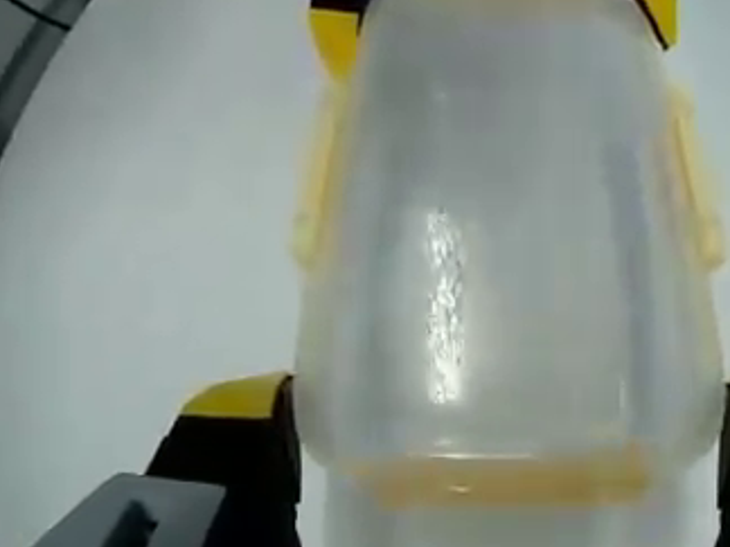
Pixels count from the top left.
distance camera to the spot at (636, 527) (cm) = 14.4
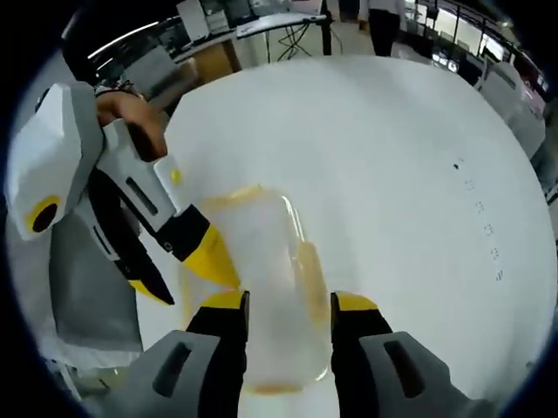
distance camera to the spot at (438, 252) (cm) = 17.3
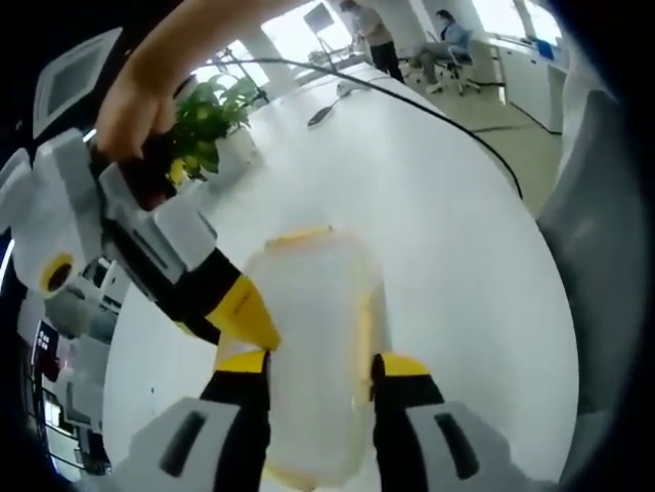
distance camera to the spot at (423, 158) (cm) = 26.6
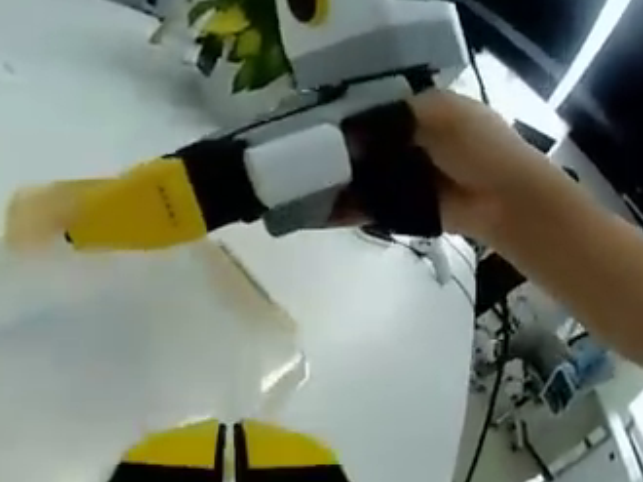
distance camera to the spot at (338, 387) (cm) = 32.8
